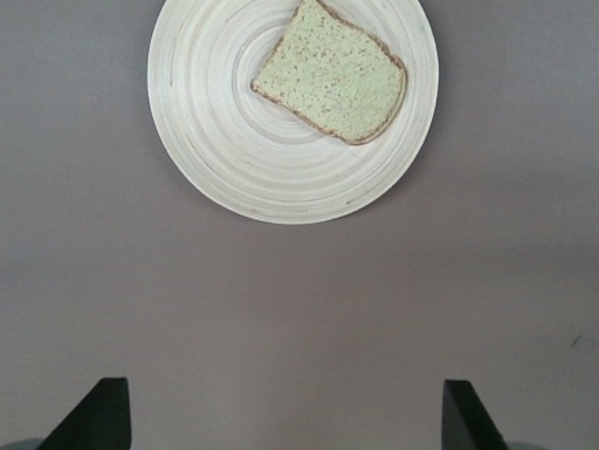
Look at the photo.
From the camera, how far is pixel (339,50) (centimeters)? Approx. 53.8 centimeters.
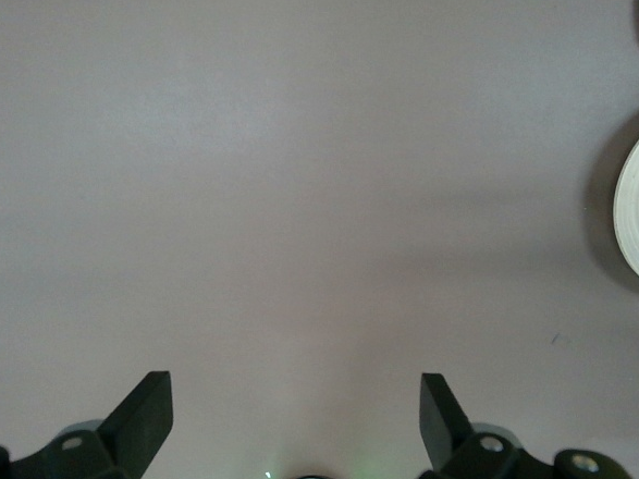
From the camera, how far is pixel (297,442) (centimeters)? Approx. 70.0 centimeters.
